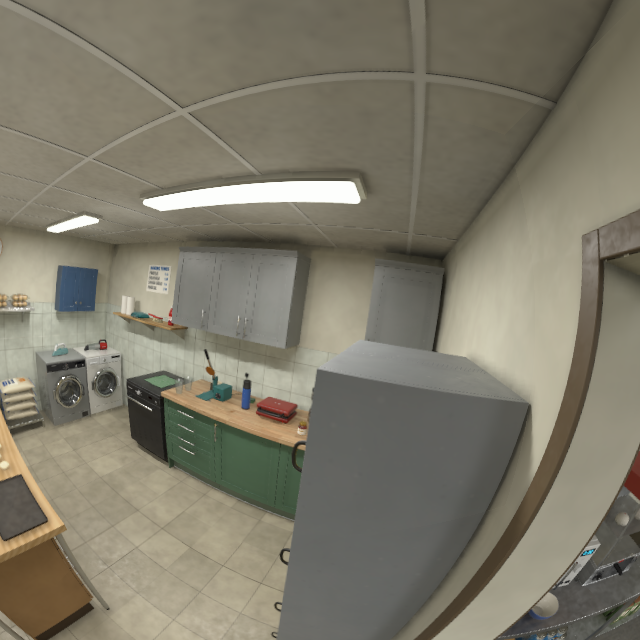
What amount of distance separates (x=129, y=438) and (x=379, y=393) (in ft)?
11.31

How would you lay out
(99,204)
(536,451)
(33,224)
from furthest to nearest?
(33,224) > (99,204) > (536,451)

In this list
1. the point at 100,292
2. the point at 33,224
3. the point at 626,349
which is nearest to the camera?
the point at 626,349

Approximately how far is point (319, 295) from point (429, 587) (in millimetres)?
2180

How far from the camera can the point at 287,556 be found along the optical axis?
154.2 cm

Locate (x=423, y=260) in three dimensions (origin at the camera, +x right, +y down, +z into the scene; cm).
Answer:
(85.8, -49.3, 212.7)

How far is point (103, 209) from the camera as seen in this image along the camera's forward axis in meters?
1.48

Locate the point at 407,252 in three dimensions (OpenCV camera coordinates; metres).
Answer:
(0.694, -0.535, 2.055)

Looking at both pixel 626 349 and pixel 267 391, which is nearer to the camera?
pixel 626 349

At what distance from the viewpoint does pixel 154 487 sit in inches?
76.27

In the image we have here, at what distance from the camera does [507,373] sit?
0.57 m

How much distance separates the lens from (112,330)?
3334mm

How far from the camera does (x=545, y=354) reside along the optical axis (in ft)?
1.32

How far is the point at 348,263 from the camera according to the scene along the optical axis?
230.9cm

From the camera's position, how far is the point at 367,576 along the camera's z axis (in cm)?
52.1

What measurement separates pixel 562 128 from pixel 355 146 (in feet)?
1.91

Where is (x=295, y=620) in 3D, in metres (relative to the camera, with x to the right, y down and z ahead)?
(-0.096, 1.181, 0.603)

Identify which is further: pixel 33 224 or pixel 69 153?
pixel 33 224

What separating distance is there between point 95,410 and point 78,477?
1.45m

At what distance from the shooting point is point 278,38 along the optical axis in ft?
1.02

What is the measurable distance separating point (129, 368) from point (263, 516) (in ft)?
9.06

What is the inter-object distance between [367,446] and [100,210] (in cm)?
229.8

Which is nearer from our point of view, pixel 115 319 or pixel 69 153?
pixel 69 153
